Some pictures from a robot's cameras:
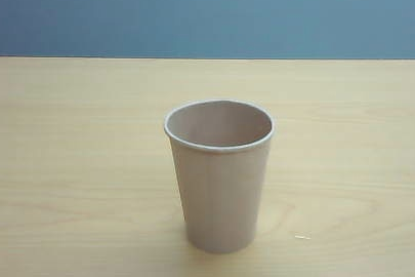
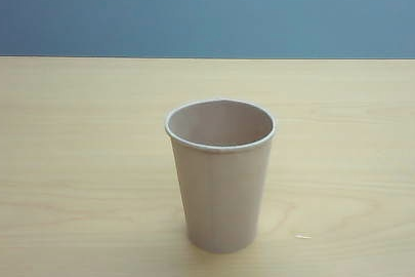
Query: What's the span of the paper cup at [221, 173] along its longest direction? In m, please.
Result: 0.111
